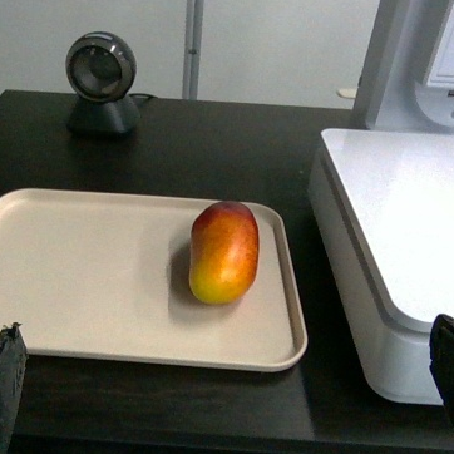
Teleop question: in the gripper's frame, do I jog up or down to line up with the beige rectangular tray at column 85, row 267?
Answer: You'd move down.
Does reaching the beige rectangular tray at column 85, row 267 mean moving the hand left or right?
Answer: The answer is left.
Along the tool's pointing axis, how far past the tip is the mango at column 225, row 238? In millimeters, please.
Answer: That'd be 279 mm.
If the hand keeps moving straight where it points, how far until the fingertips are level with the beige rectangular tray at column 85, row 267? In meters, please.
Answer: Around 0.304 m to go.
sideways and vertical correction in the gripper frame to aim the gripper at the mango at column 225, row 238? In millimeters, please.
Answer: Shift 29 mm to the right and 158 mm down.
